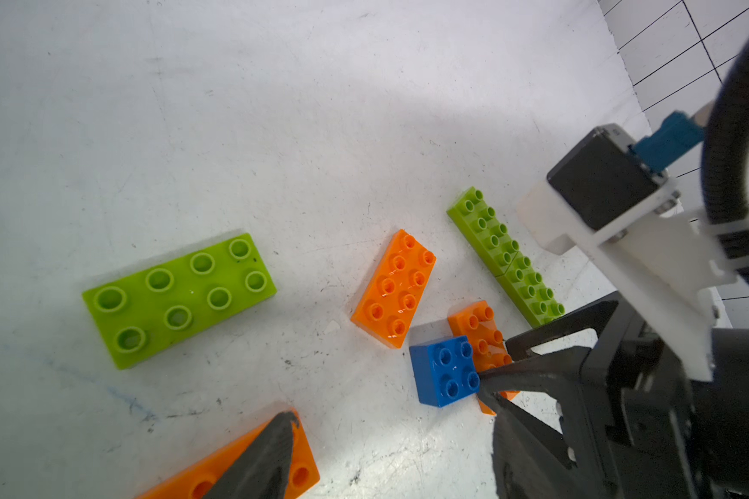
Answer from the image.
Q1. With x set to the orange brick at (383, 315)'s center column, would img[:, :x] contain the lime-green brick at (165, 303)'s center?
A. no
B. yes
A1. B. yes

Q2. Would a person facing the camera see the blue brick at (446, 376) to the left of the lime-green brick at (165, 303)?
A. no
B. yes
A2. B. yes

